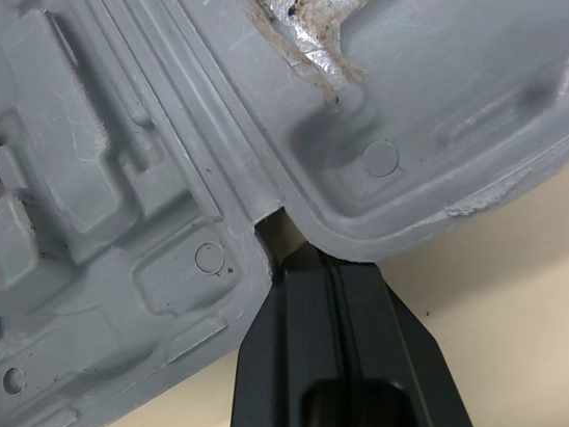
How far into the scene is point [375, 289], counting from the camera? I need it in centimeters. Around 7.4 centimeters.
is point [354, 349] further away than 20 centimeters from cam No.
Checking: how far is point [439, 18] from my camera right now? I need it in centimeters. I'd say 9.2 centimeters.
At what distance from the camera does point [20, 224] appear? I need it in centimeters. Somewhere near 10.4 centimeters.
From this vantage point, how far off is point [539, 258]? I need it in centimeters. About 9.1 centimeters from the camera.
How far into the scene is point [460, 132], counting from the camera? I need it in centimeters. That's 8.7 centimeters.
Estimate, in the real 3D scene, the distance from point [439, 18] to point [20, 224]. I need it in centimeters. approx 11.4 centimeters
